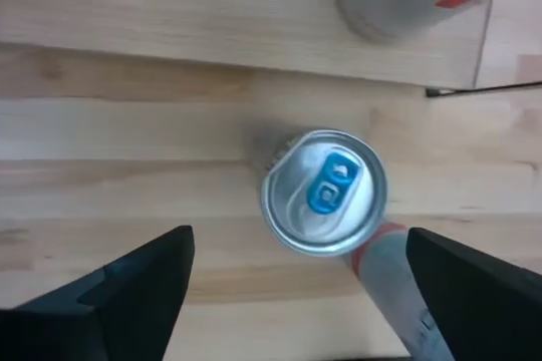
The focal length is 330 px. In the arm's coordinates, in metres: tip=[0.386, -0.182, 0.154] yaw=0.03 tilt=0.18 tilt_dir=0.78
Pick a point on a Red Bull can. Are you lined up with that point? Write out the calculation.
Red Bull can: pixel (324, 191)
Spot straight below the gripper: (289, 218)
Error right in the picture ≈ 0.013 m
Error up in the picture ≈ 0.011 m
Picture right, in the arm's axes = (cos(yaw), sin(yaw)) = (cos(0.03), sin(0.03)) = (1.000, 0.030)
Picture up, in the arm's axes = (-sin(yaw), cos(yaw)) = (-0.030, 1.000)
Move = error right * picture right + error up * picture up = 0.013 * (1.000, 0.030) + 0.011 * (-0.030, 1.000) = (0.013, 0.011) m
New position = tip + move = (0.386, -0.182) + (0.013, 0.011) = (0.399, -0.171) m
Distance to move = sqrt(0.013^2 + 0.011^2) = 0.017 m
Lined up (within 0.02 m)? 0.017 < 0.02, so yes
